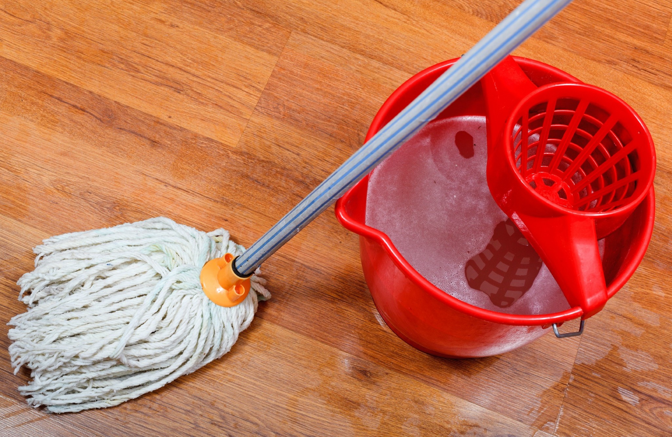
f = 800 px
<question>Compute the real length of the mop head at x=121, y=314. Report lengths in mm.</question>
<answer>271</answer>
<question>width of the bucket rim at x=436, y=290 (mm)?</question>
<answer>259</answer>
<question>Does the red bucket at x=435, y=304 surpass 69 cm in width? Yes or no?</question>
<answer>No.</answer>
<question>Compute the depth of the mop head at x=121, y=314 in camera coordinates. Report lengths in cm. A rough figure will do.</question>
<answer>82</answer>
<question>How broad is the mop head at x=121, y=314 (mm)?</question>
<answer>176</answer>
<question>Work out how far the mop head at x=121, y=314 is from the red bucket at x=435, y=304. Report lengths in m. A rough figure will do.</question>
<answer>0.32</answer>
